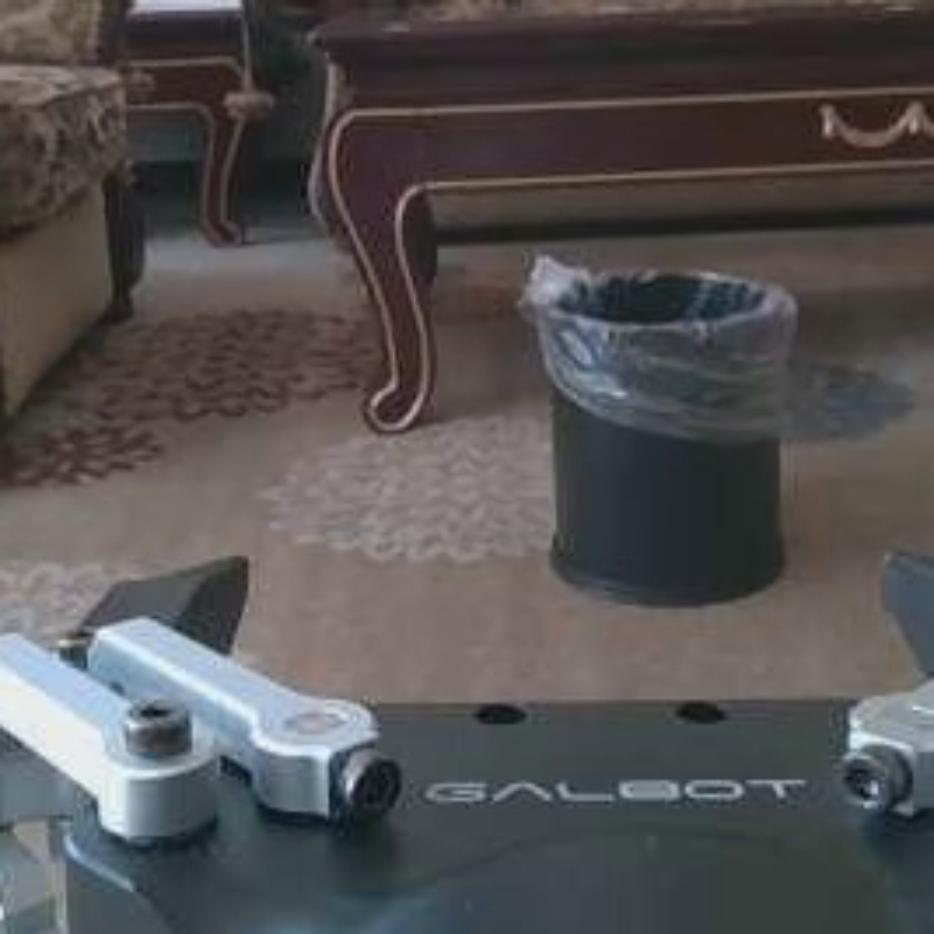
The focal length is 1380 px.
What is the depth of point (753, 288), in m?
1.341
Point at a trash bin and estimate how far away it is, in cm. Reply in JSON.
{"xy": [669, 362], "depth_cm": 119.4}
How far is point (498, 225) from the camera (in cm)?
288.5
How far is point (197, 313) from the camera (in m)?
2.397
